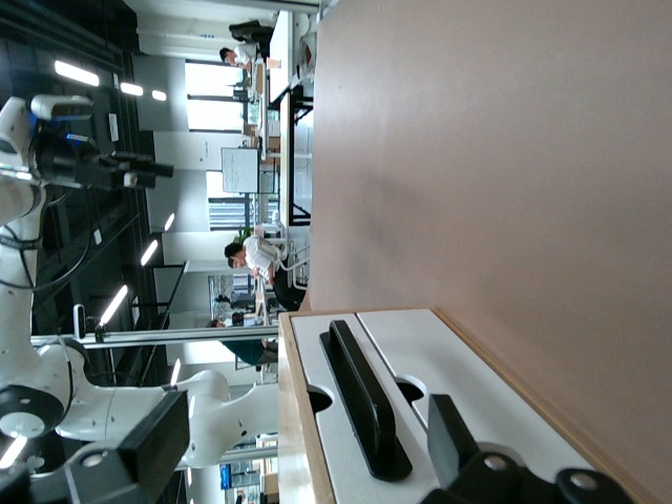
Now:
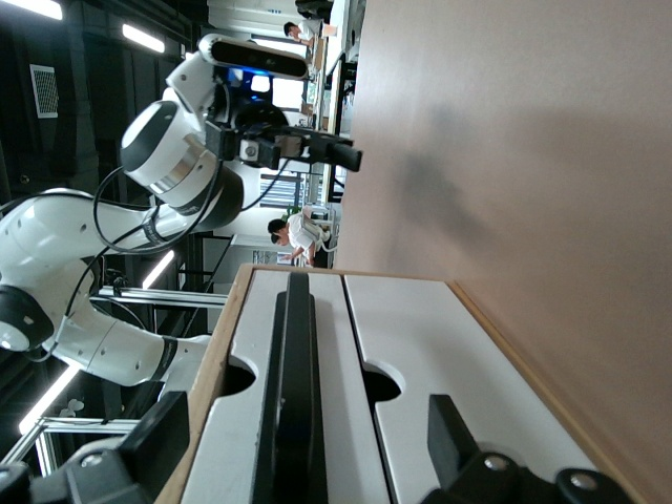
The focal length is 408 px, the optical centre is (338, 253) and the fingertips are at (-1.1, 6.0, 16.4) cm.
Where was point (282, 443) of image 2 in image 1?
[382, 428]
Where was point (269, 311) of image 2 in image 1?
[317, 349]
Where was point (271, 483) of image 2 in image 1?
[375, 452]
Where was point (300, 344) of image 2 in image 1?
[367, 371]
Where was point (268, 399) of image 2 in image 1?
[350, 408]
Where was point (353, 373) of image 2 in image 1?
[391, 385]
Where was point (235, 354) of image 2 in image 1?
[311, 383]
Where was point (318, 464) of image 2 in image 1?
[396, 440]
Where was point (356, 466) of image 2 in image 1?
[415, 439]
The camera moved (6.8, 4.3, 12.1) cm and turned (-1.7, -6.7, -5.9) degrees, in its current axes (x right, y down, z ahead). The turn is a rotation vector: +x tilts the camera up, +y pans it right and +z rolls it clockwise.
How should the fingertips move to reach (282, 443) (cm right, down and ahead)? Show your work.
Same point in image 1: (382, 428)
Lens distortion: small
Without the rotation = (382, 428) rotated by (1.7, 6.7, 5.9) degrees = (412, 423)
Disparity in x = 412 - 282 = 130 px
Pixels from centre = 412 - 338 = 74 px
Depth = (focal length * move right - pixels from centre * move ahead) / disparity = (408 * 6.8 - 74 * 12.1) / 130 = (2774.4 - 895.4) / 130 = 1879 / 130 = 14.5 cm
Right of the camera = (x - centre x) * depth / focal length = (282 - 338) * 14.5 / 408 = -2.0 cm
Down from the camera = (y - centre y) * depth / focal length = (443 - 253) * 14.5 / 408 = 6.8 cm
Offset = (right, down, depth) - fingertips = (-2.0, 6.8, 14.5) - (-1.1, 6.0, 16.4) = (-0.9, 0.8, -1.9) cm
Between the fingers? yes
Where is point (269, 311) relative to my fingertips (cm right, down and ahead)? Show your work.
Same point in image 1: (317, 349)
Lens distortion: small
Without the rotation = (317, 349) rotated by (1.7, 6.7, 5.9) degrees = (356, 336)
Disparity in x = 356 - 269 = 87 px
Pixels from centre = 356 - 338 = 18 px
Depth = (focal length * move right - pixels from centre * move ahead) / disparity = (408 * 6.8 - 18 * 12.1) / 87 = (2774.4 - 217.8) / 87 = 2556.6 / 87 = 29.4 cm
Right of the camera = (x - centre x) * depth / focal length = (269 - 338) * 29.4 / 408 = -5.0 cm
Down from the camera = (y - centre y) * depth / focal length = (311 - 253) * 29.4 / 408 = 4.2 cm
Offset = (right, down, depth) - fingertips = (-5.0, 4.2, 29.4) - (-1.1, 6.0, 16.4) = (-3.9, -1.8, 13.0) cm
Between the fingers? no
